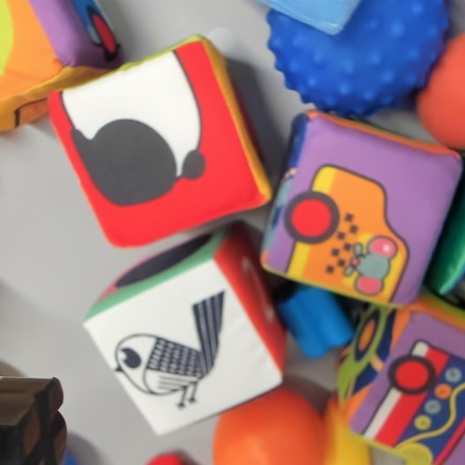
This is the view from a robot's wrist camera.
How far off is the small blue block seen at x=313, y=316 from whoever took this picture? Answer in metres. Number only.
0.318
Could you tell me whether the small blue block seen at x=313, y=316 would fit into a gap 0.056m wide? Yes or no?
yes
